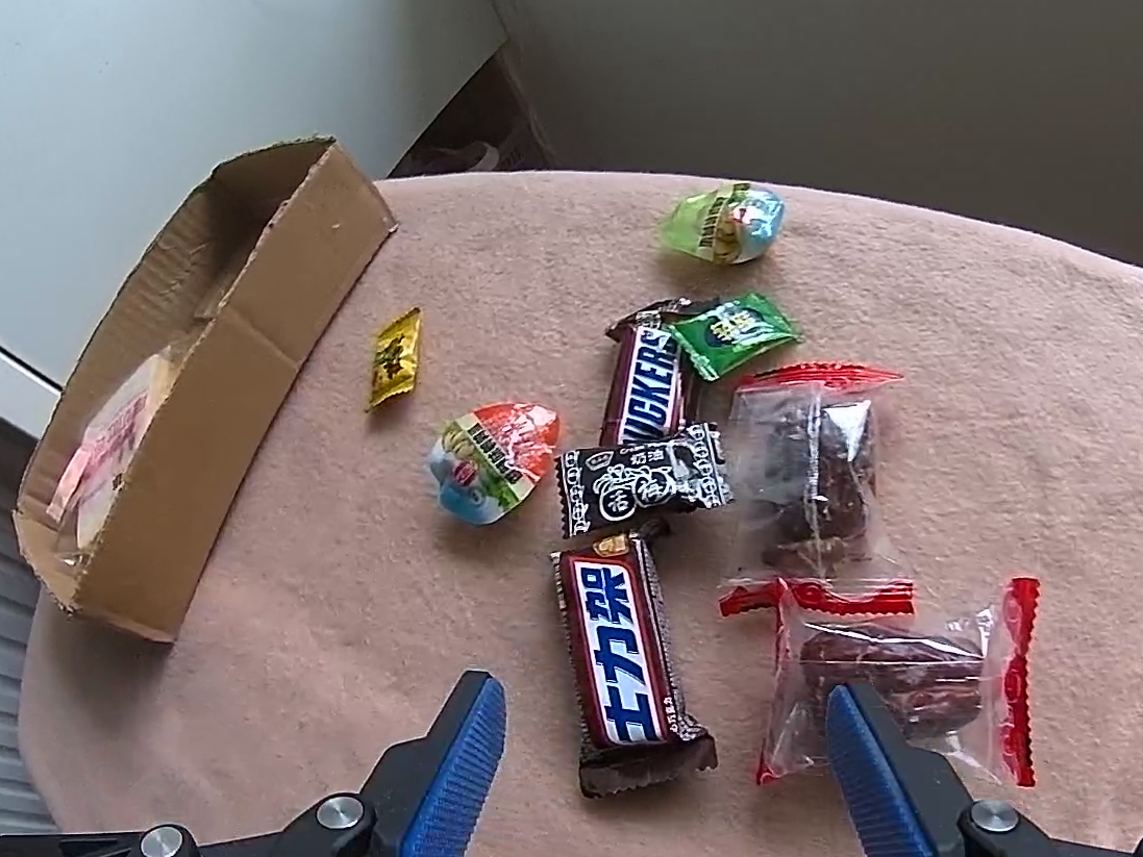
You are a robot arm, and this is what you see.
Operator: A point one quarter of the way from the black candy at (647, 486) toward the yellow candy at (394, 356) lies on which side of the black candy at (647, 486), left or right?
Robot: Left
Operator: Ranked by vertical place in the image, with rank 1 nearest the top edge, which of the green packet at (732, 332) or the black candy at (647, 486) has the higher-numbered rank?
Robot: The black candy
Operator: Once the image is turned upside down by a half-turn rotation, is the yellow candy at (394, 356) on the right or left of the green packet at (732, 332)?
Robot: Right
